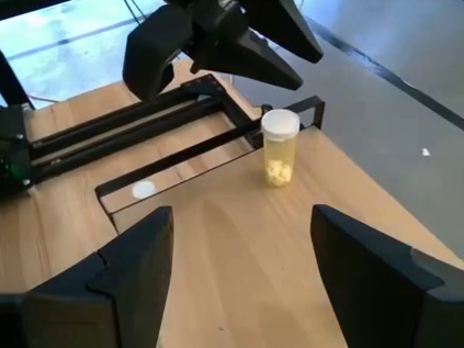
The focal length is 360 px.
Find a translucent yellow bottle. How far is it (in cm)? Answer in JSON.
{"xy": [279, 121], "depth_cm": 26.3}
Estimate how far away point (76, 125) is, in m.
0.571
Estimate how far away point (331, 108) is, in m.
1.810
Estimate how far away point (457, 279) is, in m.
0.062
